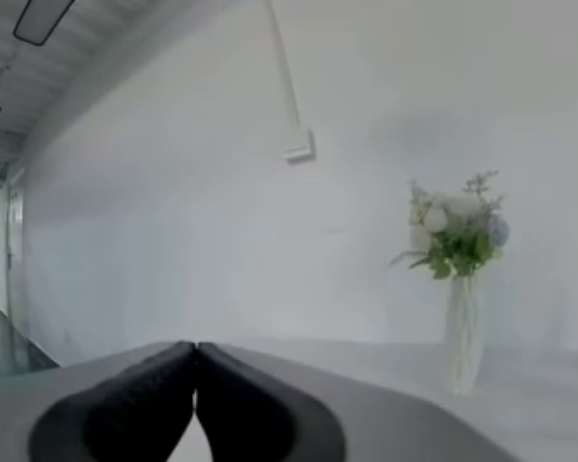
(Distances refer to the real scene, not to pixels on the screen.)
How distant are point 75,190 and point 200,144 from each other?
43.56 inches

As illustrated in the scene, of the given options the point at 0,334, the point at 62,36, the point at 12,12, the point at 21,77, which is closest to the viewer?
the point at 12,12

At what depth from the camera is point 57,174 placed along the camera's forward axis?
141.6 cm

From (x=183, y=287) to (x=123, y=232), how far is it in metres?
0.47

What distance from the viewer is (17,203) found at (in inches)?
73.91

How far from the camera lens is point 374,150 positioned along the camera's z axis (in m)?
0.71

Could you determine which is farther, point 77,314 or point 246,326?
point 77,314

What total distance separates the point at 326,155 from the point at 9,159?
12.454 ft

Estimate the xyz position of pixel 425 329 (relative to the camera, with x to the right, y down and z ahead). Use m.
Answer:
(0.361, 0.248, 0.661)

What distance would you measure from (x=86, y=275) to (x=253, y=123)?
4.322 feet

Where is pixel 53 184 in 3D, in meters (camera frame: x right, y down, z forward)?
(-1.823, -0.368, 1.443)

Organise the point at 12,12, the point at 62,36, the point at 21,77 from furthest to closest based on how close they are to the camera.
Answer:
the point at 21,77 → the point at 62,36 → the point at 12,12

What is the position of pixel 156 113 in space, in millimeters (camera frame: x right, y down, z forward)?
(-585, -558, 1009)

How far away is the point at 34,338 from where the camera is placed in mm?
1605

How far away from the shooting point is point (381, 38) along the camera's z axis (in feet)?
2.28

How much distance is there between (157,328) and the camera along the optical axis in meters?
0.98

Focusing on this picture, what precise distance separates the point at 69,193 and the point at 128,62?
1.00 m

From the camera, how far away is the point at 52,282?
1.42 m

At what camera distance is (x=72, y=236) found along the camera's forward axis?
50.76 inches

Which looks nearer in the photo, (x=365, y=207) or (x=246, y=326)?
(x=365, y=207)

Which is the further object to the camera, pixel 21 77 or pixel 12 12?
pixel 21 77

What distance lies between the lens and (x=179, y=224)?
0.95 meters

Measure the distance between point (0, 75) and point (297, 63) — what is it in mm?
2410
